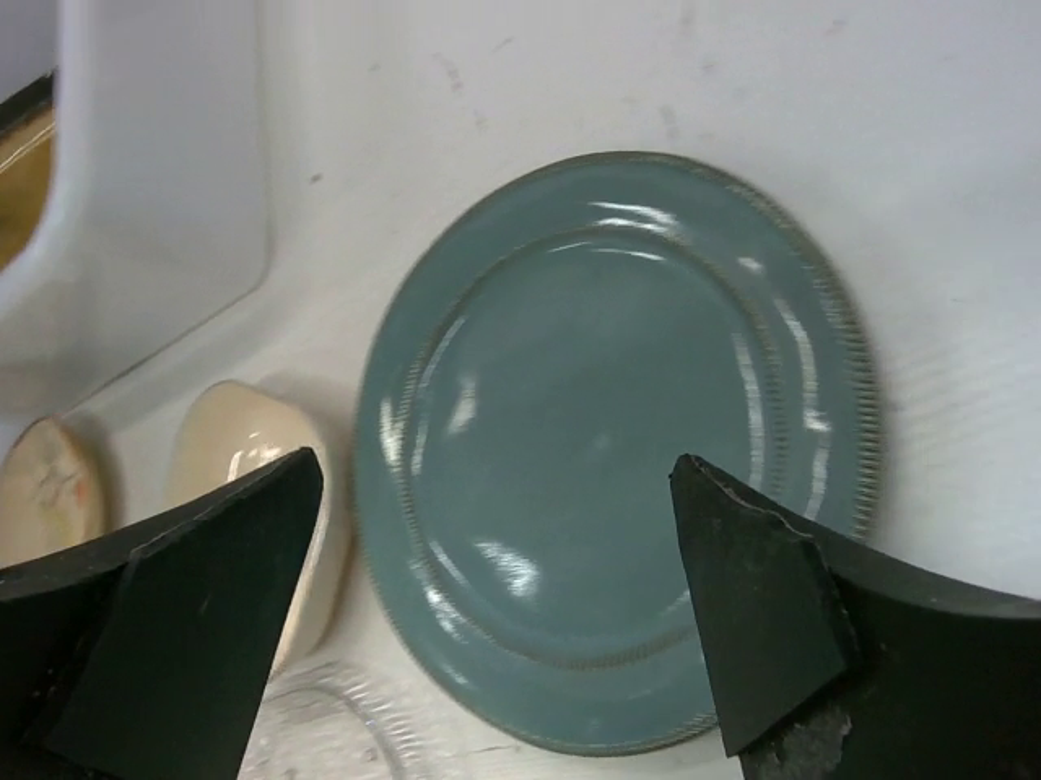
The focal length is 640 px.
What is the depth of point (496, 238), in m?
0.274
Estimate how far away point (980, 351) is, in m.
0.182
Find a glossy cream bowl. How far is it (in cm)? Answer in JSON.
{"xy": [236, 429], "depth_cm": 37.0}
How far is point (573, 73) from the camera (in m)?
0.284
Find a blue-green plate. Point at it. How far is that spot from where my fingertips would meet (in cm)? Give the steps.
Where the fingertips would meet: pixel (493, 470), depth ≈ 14.9 cm
Blue-green plate: pixel (623, 316), depth ≈ 24.8 cm
Forward = object depth − fingertip depth = 24.8 − 14.9 = 9.9 cm
Right of the fingertips ≈ 4.6 cm
Down from the fingertips ≈ -4.9 cm
Distance = √(forward² + right² + down²) = √(9.9² + 4.6² + (-4.9)²) = 12.0 cm
